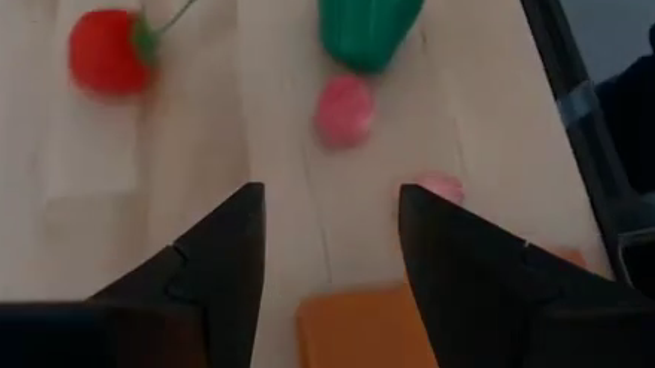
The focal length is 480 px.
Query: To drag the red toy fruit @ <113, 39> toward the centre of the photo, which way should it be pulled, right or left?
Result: Right.
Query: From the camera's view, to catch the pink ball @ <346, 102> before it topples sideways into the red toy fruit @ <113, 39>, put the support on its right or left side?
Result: Left.
